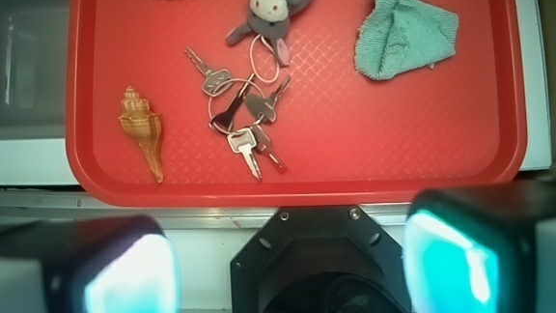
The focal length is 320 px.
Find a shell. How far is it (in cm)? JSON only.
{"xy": [143, 129], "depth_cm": 27.7}
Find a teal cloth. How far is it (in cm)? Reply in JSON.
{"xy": [404, 37], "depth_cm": 28.2}
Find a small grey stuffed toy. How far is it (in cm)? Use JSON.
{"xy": [270, 6], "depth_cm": 26.1}
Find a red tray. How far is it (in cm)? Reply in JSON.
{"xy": [501, 80], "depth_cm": 28.7}
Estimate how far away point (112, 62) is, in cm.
29.7
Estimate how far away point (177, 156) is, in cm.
28.9
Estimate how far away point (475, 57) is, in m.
0.291
